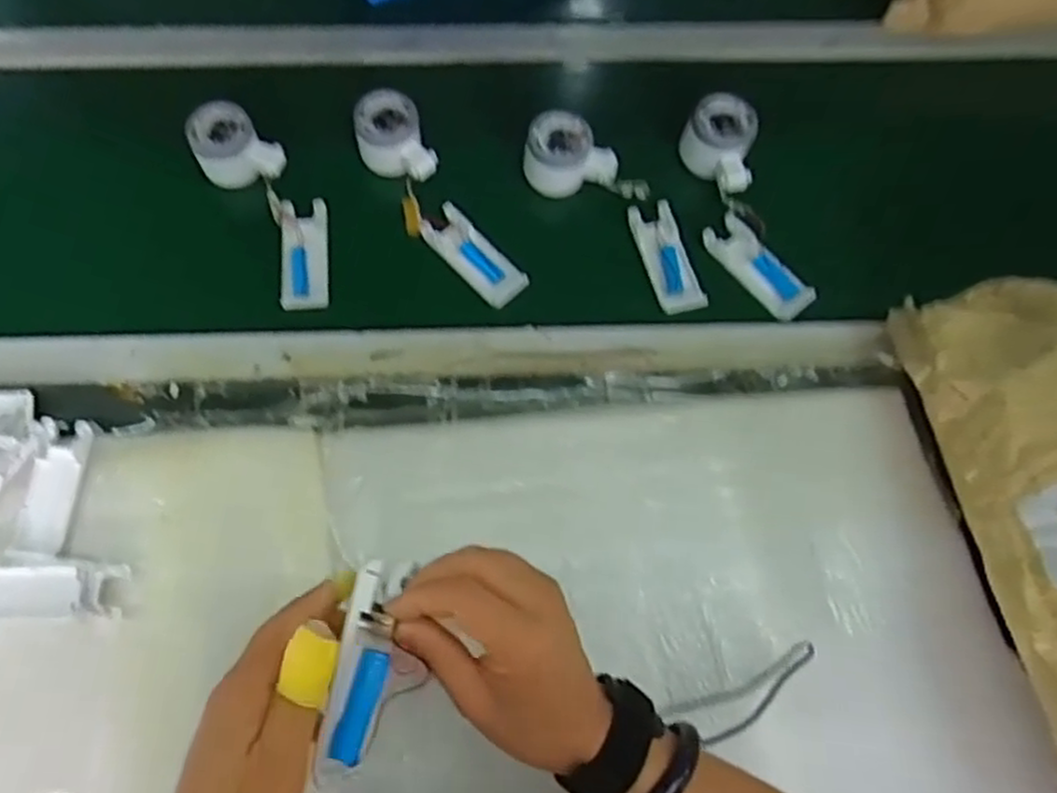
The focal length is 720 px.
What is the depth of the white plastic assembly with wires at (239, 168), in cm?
66.7
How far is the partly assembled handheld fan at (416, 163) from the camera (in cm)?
65.7
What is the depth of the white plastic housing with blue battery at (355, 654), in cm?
35.0
